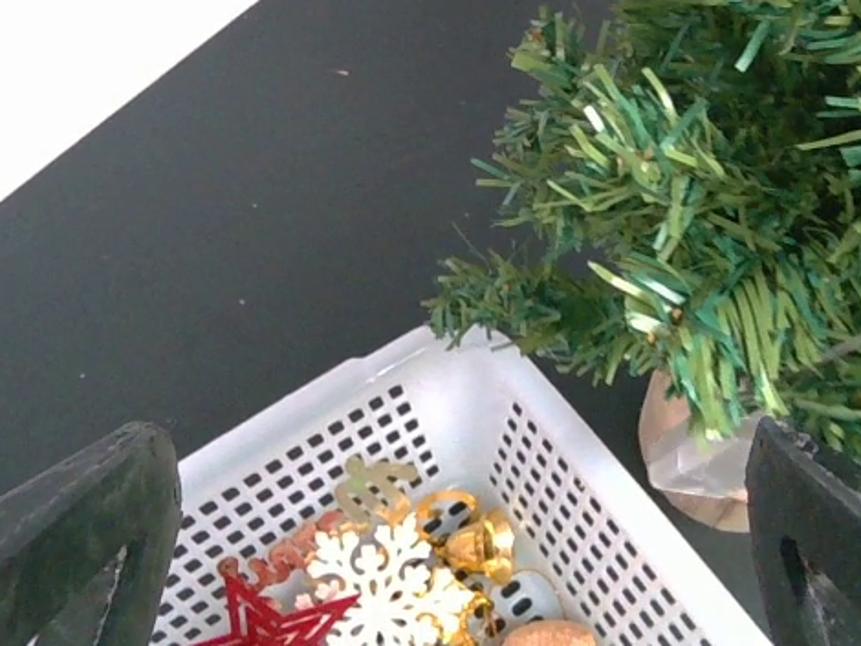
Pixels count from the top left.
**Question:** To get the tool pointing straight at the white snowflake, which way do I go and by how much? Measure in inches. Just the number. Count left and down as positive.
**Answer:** (+1.0, +9.2)

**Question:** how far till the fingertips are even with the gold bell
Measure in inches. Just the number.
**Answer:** 6.6

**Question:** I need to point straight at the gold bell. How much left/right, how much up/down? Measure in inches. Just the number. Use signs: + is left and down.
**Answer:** (-0.2, +8.6)

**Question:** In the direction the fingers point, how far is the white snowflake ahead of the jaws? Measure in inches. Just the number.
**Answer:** 5.9

